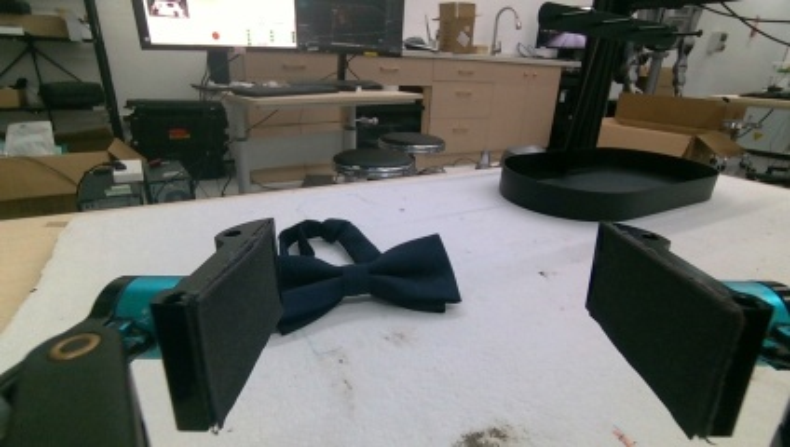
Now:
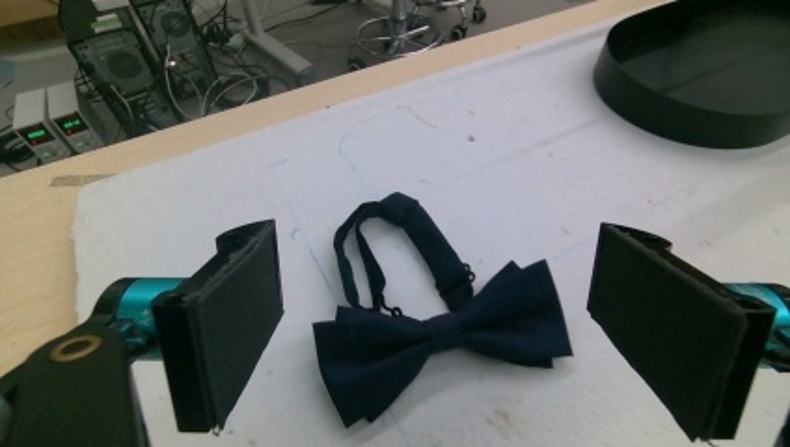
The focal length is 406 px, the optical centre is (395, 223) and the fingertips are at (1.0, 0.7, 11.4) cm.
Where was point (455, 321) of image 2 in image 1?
[365, 266]
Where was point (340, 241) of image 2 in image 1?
[285, 245]
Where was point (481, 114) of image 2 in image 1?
[412, 200]
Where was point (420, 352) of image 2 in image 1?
[333, 284]
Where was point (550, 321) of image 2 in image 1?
[443, 276]
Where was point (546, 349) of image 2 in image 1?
[439, 294]
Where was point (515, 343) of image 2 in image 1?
[412, 287]
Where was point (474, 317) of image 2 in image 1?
[380, 264]
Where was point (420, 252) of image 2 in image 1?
[347, 252]
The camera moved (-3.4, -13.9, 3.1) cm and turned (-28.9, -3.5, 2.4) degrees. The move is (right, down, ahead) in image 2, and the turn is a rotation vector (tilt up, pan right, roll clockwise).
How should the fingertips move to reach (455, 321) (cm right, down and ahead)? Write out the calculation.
Match in image 1: (365, 266)
Lens distortion: small
Corrected for the turn = (365, 266) rotated by (28.9, 3.5, -2.4) degrees = (386, 53)
Disparity in y = 53 - 321 = -268 px
Pixels from centre = 53 - 223 = -170 px
Depth = (focal length * move down - pixels from centre * move ahead) / disparity = (406 * (-13.9) - (-170) * 3.1) / (-268) = (-5643.4 - (-527)) / (-268) = -5116.4 / (-268) = 19.1 cm
Right of the camera = (x - centre x) * depth / focal length = (455 - 395) * 19.1 / 406 = 2.8 cm
Down from the camera = (y - centre y) * depth / focal length = (321 - 223) * 19.1 / 406 = 4.6 cm
From the fingertips = (right, down, depth) - fingertips = (2.8, 4.6, 19.1) - (1.0, 0.7, 11.4) = (1.8, 3.9, 7.7) cm
Is that point where the fingertips would close? no
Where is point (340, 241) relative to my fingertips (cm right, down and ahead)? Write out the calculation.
Match in image 1: (285, 245)
Lens distortion: small
Corrected for the turn = (285, 245) rotated by (28.9, 3.5, -2.4) degrees = (298, 33)
Disparity in y = 33 - 241 = -208 px
Pixels from centre = 33 - 223 = -190 px
Depth = (focal length * move down - pixels from centre * move ahead) / disparity = (406 * (-13.9) - (-190) * 3.1) / (-208) = (-5643.4 - (-589)) / (-208) = -5054.4 / (-208) = 24.3 cm
Right of the camera = (x - centre x) * depth / focal length = (340 - 395) * 24.3 / 406 = -3.3 cm
Down from the camera = (y - centre y) * depth / focal length = (241 - 223) * 24.3 / 406 = 1.1 cm
From the fingertips = (right, down, depth) - fingertips = (-3.3, 1.1, 24.3) - (1.0, 0.7, 11.4) = (-4.3, 0.4, 12.9) cm
Is that point where the fingertips would close? no
